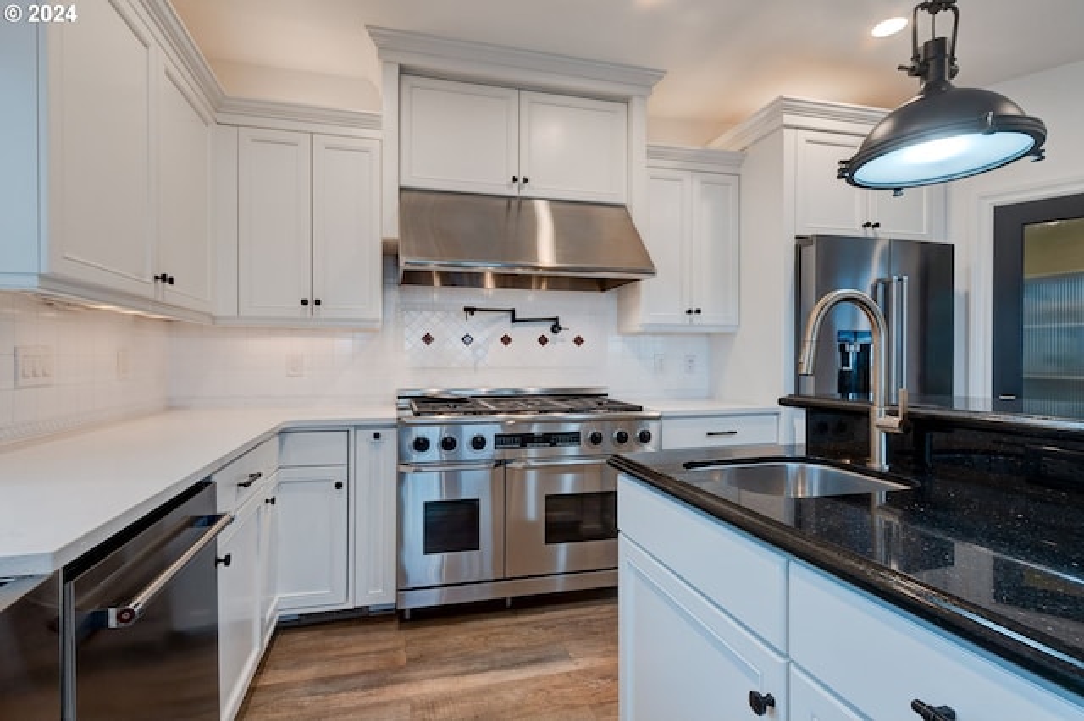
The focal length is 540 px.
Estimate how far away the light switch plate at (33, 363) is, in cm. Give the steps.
Opposite edges: (33, 345), (33, 387)
Real size ~ 13.3 cm
Size in the image = 387 - 345 = 42 px
Depth = focal length * real size / size in the image = 540 * 13.3 / 42 = 171.0 cm
